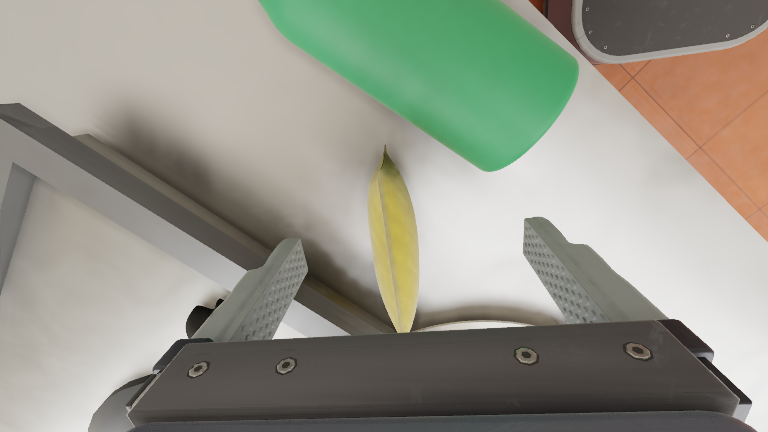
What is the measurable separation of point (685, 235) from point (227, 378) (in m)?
0.28

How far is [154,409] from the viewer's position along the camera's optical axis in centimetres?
6.4

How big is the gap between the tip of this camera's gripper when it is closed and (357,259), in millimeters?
82

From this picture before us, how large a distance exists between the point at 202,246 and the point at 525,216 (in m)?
0.20

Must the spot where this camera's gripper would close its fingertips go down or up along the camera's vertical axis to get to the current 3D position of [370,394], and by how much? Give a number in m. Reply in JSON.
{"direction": "down", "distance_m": 0.019}

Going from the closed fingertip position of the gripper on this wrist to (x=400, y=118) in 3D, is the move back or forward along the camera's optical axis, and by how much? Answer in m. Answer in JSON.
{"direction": "forward", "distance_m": 0.032}

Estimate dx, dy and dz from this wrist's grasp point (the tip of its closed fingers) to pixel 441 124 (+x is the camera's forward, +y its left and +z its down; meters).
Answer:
(-0.019, -0.013, -0.056)

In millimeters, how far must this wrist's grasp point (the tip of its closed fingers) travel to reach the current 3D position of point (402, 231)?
8

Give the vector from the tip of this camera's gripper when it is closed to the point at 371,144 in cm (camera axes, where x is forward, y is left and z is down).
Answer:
(3.9, 2.1, -6.0)

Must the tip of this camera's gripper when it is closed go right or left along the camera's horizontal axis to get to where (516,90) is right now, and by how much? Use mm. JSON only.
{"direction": "right", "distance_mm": 40}

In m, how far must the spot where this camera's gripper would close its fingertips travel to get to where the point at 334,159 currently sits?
0.08

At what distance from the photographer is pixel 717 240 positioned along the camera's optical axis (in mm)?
214

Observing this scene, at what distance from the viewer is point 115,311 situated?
227 mm

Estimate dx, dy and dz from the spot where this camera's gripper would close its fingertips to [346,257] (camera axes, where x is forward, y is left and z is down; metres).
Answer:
(0.073, 0.041, 0.016)

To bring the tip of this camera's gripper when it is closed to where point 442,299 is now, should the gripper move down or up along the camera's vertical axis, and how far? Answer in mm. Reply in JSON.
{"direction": "down", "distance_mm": 49}

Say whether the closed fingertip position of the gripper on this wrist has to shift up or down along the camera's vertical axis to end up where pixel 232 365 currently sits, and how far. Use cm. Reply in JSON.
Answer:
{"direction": "down", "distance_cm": 1.9}

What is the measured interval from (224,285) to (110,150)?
0.397 ft

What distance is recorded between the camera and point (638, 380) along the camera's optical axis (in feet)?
0.18

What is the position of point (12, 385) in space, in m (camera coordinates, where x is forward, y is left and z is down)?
(0.266, 0.309, 0.141)

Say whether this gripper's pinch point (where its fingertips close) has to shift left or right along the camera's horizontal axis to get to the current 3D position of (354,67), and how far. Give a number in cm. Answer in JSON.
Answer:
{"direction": "left", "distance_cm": 2.6}
